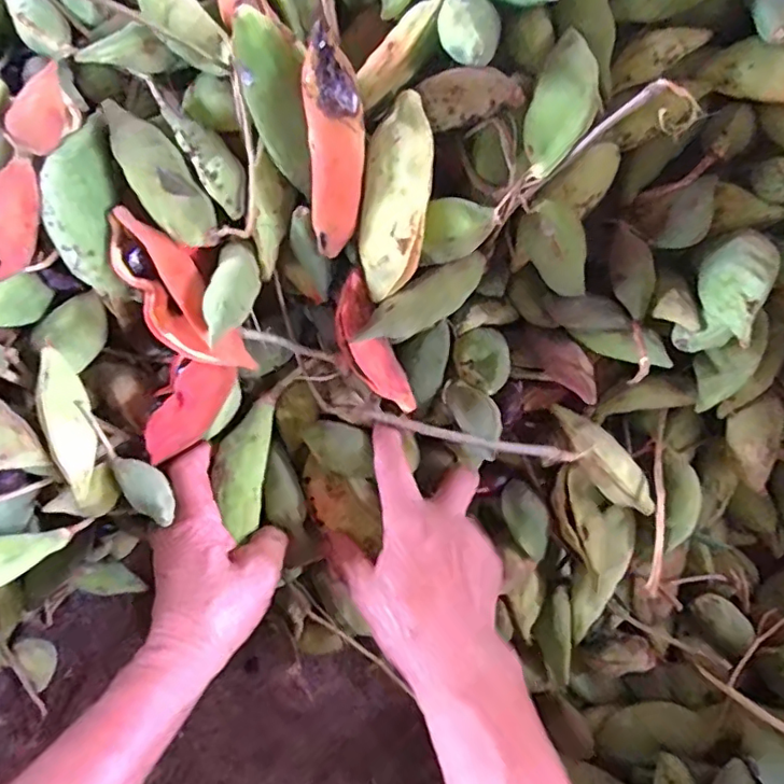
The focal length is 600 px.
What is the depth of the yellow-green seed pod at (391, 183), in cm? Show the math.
Edges: (407, 89), (383, 300)
Actual span: about 11.2 cm
Span in the image = sqrt((407 - 383)^2 + (300 - 89)^2) = 212 px
Distance = focal length * actual span / span in the image = 600 * 11.2 / 212 = 31.7 cm
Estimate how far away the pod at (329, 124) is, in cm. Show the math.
Edges: (320, 19), (338, 255)
Actual span: about 11.8 cm
Span in the image = sqrt((338 - 320)^2 + (255 - 19)^2) = 237 px
Distance = focal length * actual span / span in the image = 600 * 11.8 / 237 = 29.9 cm
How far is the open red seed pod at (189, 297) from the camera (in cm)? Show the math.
Edges: (117, 206), (215, 365)
Actual span: about 10.8 cm
Span in the image = sqrt((215 - 117)^2 + (365 - 206)^2) = 187 px
Distance = focal length * actual span / span in the image = 600 * 10.8 / 187 = 34.7 cm
